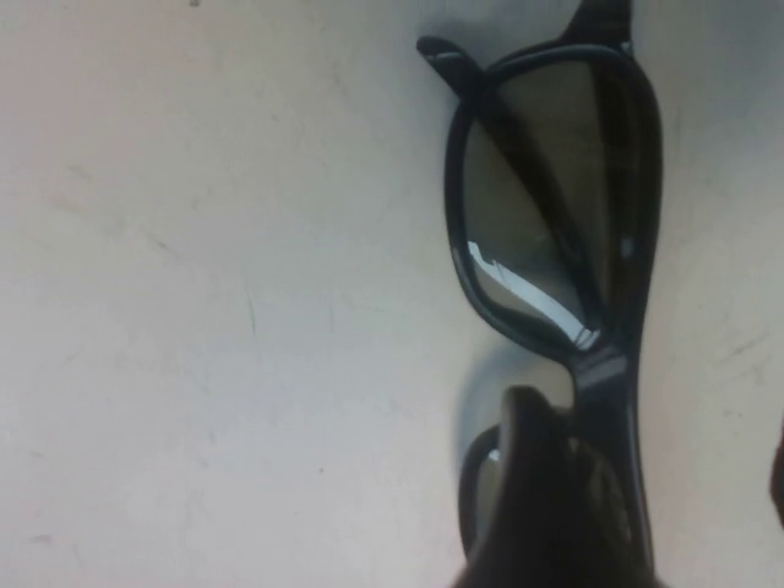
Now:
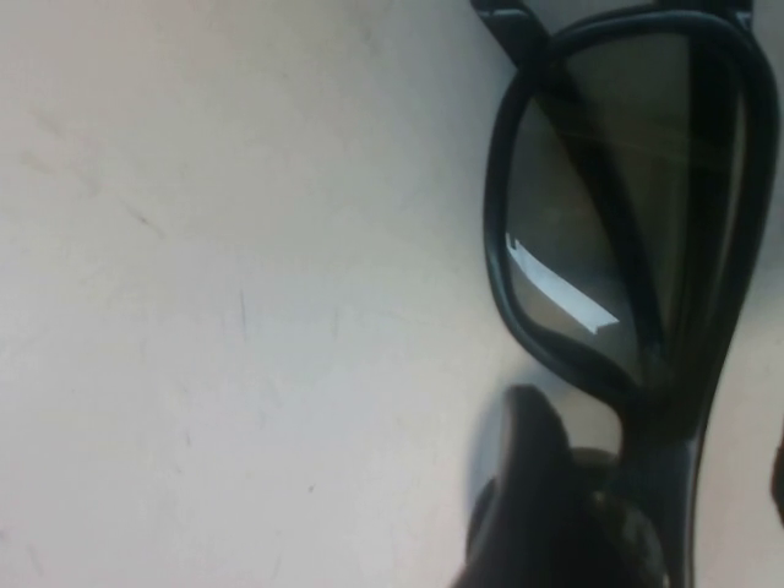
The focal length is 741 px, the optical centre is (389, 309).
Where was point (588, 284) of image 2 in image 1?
[537, 269]
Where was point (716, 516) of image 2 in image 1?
[667, 459]
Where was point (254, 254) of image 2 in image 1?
[257, 268]
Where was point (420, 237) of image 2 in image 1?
[395, 241]
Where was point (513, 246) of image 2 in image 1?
[473, 248]
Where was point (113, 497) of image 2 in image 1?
[147, 495]
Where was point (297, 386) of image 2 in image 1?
[301, 379]
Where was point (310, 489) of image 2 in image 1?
[319, 470]
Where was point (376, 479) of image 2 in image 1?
[376, 456]
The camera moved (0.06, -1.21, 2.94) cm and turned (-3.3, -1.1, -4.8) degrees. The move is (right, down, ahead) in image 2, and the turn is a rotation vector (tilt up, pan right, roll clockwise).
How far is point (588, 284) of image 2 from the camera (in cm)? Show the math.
Match in image 1: (537, 269)
Lens distortion: small
Without the rotation = (537, 269) rotated by (3.3, 1.1, 4.8) degrees = (557, 239)
Disparity in y = 239 - 284 = -45 px
Pixels from centre = 239 - 309 = -70 px
Depth = (focal length × move down - pixels from centre × move ahead) / disparity = (741 × (-1.21) - (-70) × 2.94) / (-45) = (-896.61 - (-205.8)) / (-45) = -690.81 / (-45) = 15.4 cm
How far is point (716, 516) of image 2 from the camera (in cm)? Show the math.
Match in image 1: (667, 459)
Lens distortion: small
Without the rotation = (667, 459) rotated by (3.3, 1.1, 4.8) degrees = (668, 439)
Disparity in y = 439 - 516 = -77 px
Pixels from centre = 439 - 309 = 130 px
Depth = (focal length × move down - pixels from centre × move ahead) / disparity = (741 × (-1.21) - 130 × 2.94) / (-77) = (-896.61 - 382.2) / (-77) = -1278.81 / (-77) = 16.6 cm
